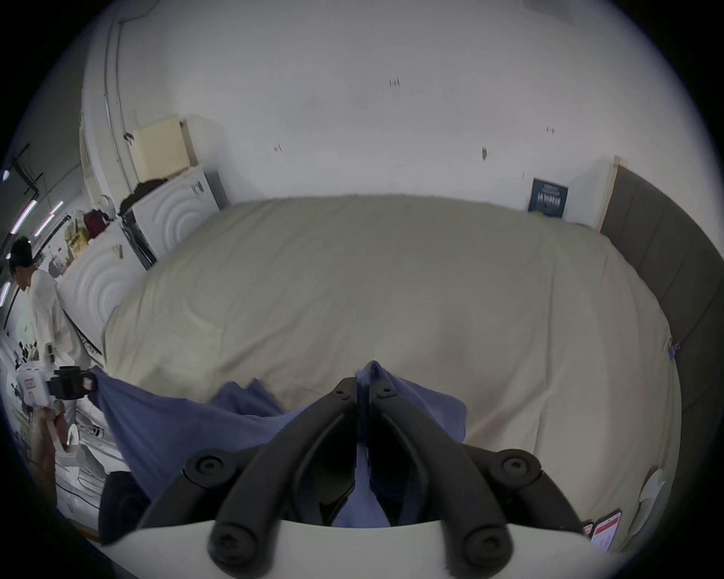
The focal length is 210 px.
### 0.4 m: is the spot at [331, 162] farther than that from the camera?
Yes.

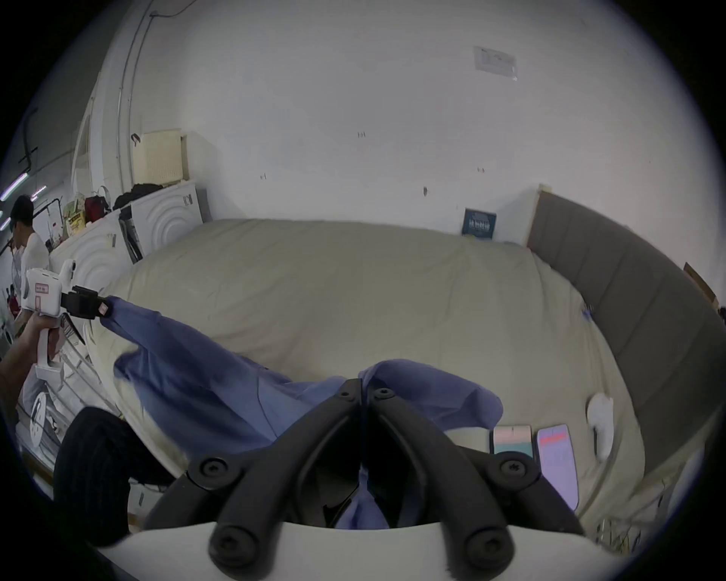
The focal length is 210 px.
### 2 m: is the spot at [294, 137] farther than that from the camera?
No.

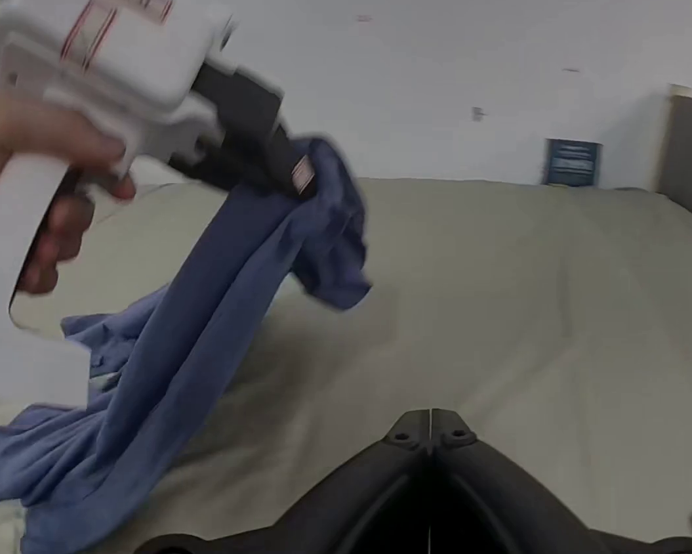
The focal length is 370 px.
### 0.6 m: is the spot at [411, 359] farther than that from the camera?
No.

